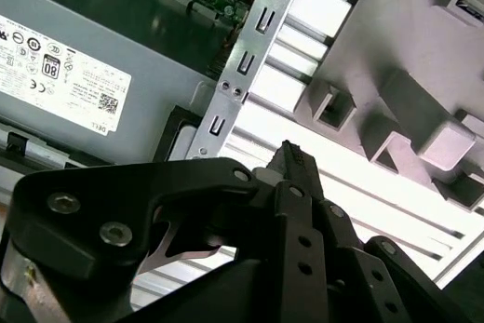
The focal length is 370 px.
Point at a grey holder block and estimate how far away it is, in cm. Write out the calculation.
Pixel: (441, 141)
Endpoints: (408, 137), (438, 104)
Apparent span = sqrt((438 - 408)**2 + (137 - 104)**2) = 45 px
Physical span ~ 2.9 cm
Depth = focal length * physical span / apparent span = 370 * 2.9 / 45 = 23.8 cm
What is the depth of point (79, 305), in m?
0.070
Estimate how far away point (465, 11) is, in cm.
29.5
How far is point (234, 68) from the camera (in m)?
0.185
